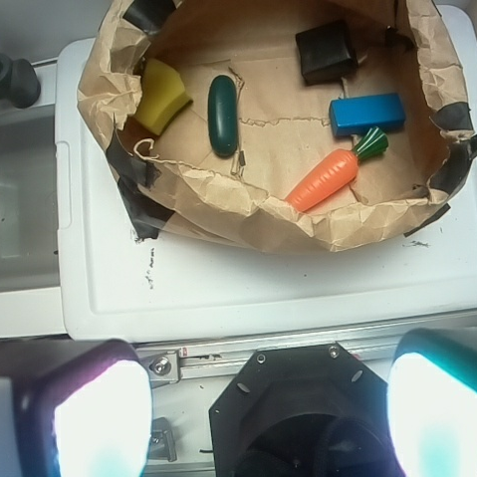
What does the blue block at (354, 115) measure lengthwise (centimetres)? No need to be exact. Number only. 7
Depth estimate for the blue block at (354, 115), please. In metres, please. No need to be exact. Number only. 0.30
